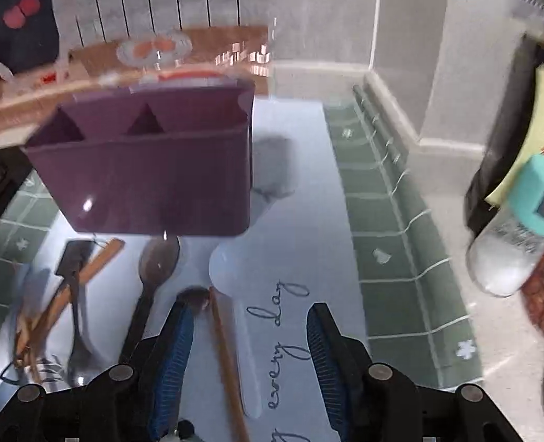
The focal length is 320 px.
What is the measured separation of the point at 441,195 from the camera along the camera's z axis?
31.2 centimetres

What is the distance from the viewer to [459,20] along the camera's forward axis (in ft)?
0.639

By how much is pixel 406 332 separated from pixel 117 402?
0.204 m

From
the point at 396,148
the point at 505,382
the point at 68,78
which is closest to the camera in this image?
the point at 505,382

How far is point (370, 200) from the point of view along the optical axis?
11.92 inches

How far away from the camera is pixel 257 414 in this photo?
172mm

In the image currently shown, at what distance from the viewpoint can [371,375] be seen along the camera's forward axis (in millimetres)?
75

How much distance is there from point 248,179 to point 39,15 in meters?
0.457

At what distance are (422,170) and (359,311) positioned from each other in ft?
0.528

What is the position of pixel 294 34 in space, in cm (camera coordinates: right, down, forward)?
(3.5, -25.8, 39.1)

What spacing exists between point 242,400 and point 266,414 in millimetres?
18

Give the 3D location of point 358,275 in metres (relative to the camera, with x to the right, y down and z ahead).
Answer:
(0.069, 0.043, 0.246)

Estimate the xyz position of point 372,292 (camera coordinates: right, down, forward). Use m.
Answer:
(0.078, 0.055, 0.235)

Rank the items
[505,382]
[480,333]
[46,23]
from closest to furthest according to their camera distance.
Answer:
1. [505,382]
2. [480,333]
3. [46,23]

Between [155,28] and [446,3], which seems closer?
[446,3]

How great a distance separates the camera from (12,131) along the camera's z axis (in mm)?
449

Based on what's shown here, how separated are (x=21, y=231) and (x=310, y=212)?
12.11 inches

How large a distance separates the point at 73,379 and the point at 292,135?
343 millimetres

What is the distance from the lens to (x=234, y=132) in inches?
7.79

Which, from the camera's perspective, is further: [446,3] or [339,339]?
[446,3]

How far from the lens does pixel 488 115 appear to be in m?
0.256

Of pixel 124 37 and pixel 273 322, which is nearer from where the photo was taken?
pixel 273 322

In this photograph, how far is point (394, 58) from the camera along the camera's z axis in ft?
1.090
